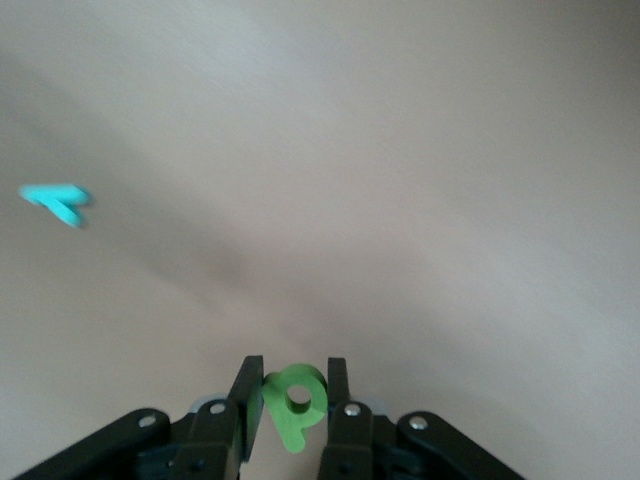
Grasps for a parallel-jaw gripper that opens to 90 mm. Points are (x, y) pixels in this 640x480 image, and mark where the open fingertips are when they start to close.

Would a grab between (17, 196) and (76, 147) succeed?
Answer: No

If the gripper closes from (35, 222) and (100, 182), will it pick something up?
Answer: Yes

